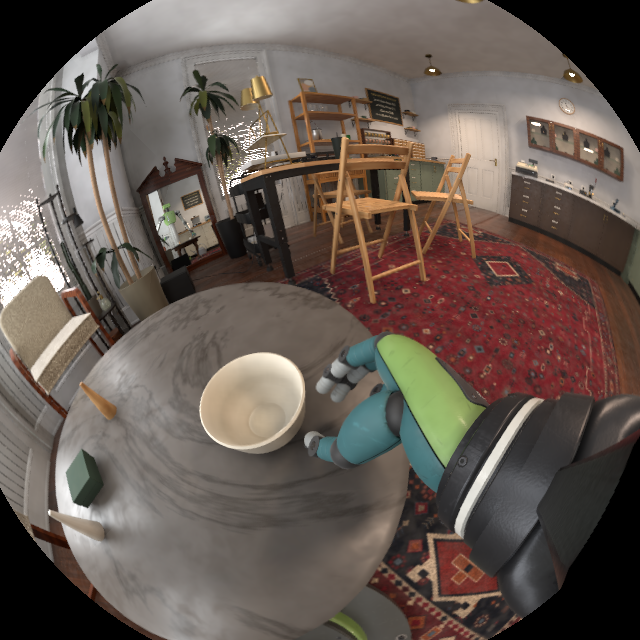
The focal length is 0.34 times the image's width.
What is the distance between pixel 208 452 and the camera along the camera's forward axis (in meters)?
0.197

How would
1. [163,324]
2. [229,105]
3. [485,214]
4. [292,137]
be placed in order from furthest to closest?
[485,214] → [292,137] → [229,105] → [163,324]

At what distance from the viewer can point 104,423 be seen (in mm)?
220

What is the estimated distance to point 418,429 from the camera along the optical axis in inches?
2.71

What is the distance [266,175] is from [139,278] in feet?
3.927

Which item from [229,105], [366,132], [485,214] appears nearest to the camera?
[229,105]

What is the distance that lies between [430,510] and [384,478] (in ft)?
1.576

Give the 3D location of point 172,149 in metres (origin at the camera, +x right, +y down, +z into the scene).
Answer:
(-1.628, -1.882, 1.476)

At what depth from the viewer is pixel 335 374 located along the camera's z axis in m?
0.183

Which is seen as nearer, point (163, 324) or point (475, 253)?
point (163, 324)

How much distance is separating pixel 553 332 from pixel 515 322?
0.279 metres

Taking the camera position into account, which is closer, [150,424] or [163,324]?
[150,424]

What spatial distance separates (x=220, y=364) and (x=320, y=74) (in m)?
3.920

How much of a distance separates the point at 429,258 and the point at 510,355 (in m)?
0.997

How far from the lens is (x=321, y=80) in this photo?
1778mm

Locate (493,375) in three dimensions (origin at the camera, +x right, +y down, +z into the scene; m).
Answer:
(0.678, 0.217, 0.642)

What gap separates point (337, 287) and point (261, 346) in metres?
1.021

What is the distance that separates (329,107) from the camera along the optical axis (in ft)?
6.922

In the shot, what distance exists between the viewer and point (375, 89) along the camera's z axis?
2.186 m

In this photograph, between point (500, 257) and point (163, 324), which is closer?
point (163, 324)

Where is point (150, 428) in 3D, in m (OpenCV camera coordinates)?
(-0.247, 0.158, 0.221)

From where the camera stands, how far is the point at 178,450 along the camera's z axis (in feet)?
0.647

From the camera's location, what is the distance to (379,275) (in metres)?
1.076
